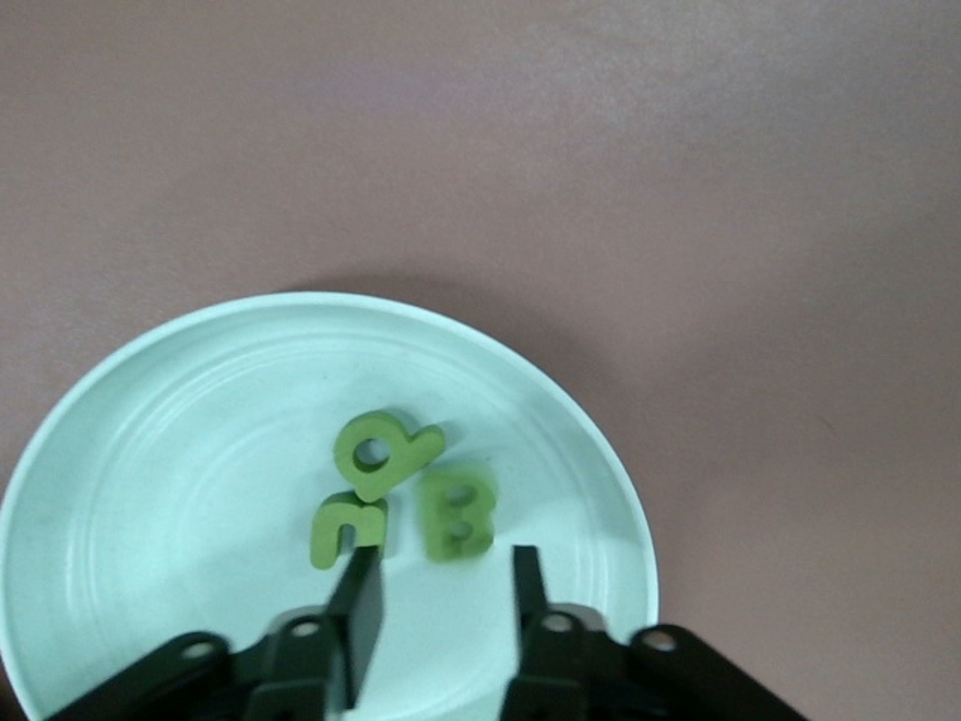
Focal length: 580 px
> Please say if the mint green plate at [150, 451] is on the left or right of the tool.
left
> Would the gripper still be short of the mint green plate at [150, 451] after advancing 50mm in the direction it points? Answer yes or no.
No.
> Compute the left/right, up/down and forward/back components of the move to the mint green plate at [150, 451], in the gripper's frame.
Left 94mm, up 29mm and forward 23mm.
